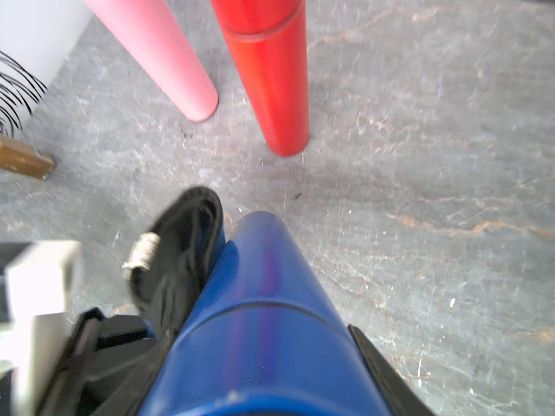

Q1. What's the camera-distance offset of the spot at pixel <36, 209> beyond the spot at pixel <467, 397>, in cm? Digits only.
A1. 13.5

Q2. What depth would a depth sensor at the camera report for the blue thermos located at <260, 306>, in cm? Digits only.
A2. 7.7

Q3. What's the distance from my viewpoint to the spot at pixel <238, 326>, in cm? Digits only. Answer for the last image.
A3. 7.0

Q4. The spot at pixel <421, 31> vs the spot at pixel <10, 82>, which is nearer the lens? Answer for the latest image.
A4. spot at pixel <421, 31>

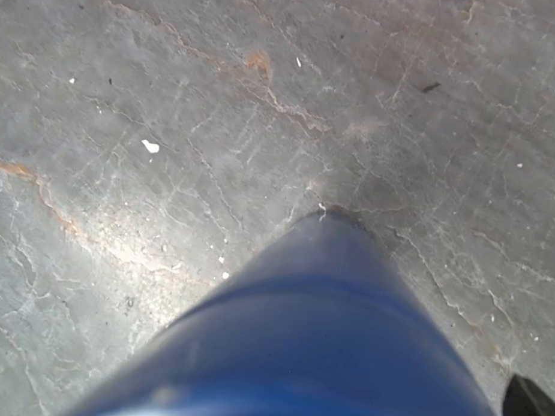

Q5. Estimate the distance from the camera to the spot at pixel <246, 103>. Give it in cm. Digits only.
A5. 25.6

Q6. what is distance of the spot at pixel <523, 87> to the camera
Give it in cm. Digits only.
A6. 22.7

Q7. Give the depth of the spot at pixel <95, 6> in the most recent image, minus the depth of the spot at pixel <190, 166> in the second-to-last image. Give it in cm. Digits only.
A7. -9.1

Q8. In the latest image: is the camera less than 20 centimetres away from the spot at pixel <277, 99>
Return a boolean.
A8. false

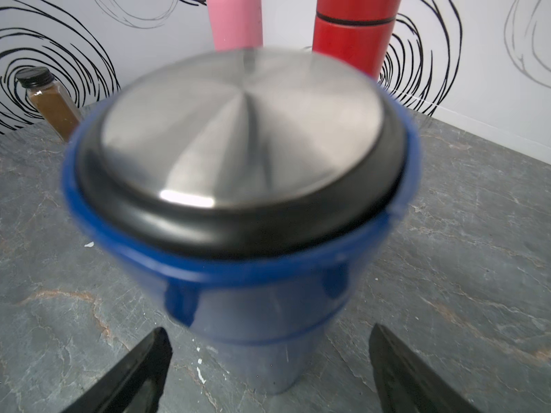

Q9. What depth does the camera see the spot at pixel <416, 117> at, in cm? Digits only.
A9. 44.4

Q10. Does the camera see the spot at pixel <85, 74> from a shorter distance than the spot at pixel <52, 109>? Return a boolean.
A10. false

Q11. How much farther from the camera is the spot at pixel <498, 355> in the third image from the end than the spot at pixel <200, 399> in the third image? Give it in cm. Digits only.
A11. 7.2

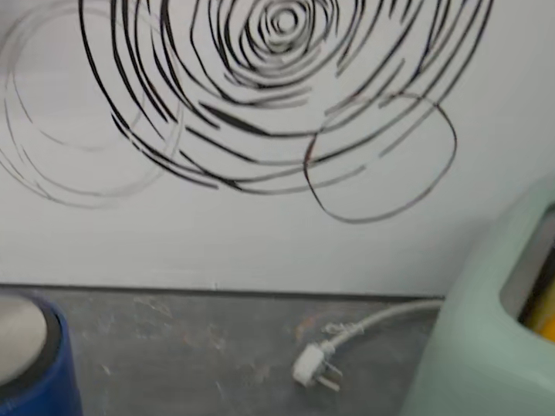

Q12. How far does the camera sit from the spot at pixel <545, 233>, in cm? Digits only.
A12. 37.0

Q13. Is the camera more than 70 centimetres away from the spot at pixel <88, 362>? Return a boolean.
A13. false

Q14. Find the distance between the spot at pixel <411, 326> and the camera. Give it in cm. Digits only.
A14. 55.0

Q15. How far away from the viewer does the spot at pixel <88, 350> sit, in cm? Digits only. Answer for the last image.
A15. 46.3

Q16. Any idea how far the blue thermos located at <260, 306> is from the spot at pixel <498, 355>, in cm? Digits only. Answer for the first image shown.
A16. 32.3

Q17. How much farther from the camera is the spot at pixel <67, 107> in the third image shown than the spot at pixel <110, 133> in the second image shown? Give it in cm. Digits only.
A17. 10.6

